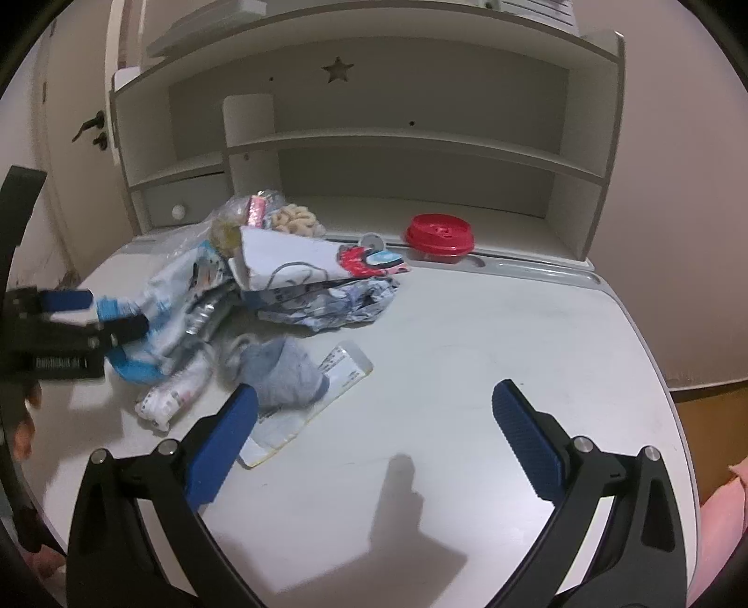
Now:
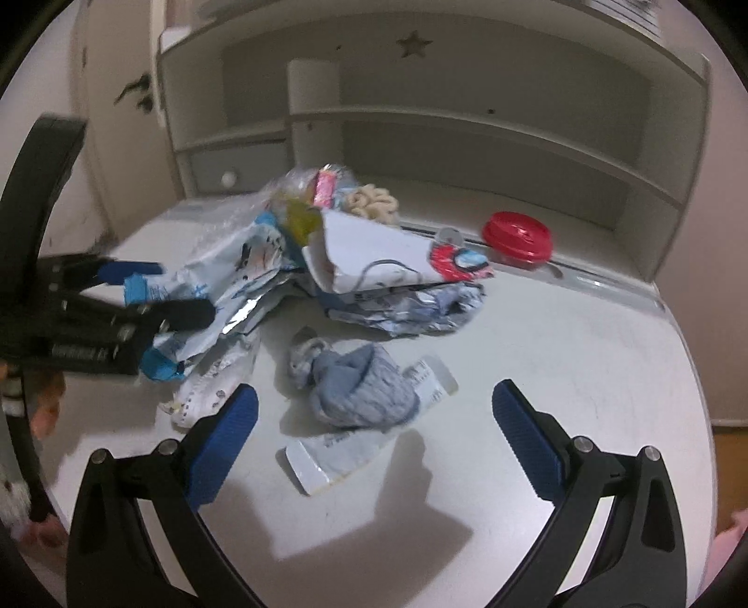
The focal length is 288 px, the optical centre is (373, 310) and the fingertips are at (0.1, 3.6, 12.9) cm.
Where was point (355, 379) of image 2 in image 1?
[269, 366]
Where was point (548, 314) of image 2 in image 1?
[466, 298]
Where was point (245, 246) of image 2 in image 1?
[195, 266]
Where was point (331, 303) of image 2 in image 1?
[257, 304]
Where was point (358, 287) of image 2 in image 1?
[270, 285]
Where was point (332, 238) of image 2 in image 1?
[247, 248]
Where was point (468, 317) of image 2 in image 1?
[381, 307]
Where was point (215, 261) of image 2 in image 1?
[173, 278]
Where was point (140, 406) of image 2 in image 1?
[112, 409]
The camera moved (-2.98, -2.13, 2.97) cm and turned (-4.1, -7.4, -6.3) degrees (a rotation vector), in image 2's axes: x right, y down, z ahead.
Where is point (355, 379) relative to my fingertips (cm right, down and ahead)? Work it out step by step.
Same point in image 1: (269, 366)
Lens distortion: small
With the camera's turn undone = (269, 366) rotated by (4.1, 7.4, 6.3) degrees = (306, 334)
Shift in x = 306 − 355 = -49 px
Pixels from centre = 306 − 373 = -67 px
Depth = (focal length × move right − pixels from centre × move ahead) ÷ shift = (288 × (-2.98) − (-67) × 2.97) ÷ (-49) = (-858.24 − (-198.99)) ÷ (-49) = -659.25 ÷ (-49) = 13.5 cm
Right of the camera = (x − centre x) × depth ÷ focal length = (355 − 373) × 13.5 ÷ 288 = -0.8 cm
Down from the camera = (y − centre y) × depth ÷ focal length = (379 − 310) × 13.5 ÷ 288 = 3.2 cm
Offset = (right, down, depth) − fingertips = (-0.8, 3.2, 13.5) − (0.1, 3.6, 12.9) = (-0.9, -0.4, 0.6) cm
Between the fingers? maybe
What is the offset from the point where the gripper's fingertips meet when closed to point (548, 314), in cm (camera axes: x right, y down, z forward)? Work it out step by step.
Same point in image 1: (466, 298)
Lens distortion: too large to triangulate
Depth by eye ≈ 21.8 cm
Right of the camera ≈ 15.3 cm
Down from the camera ≈ 0.3 cm
Offset = (right, down, depth) − fingertips = (15.3, 0.3, 21.8) − (0.1, 3.6, 12.9) = (15.2, -3.3, 8.9) cm
Between the fingers? no
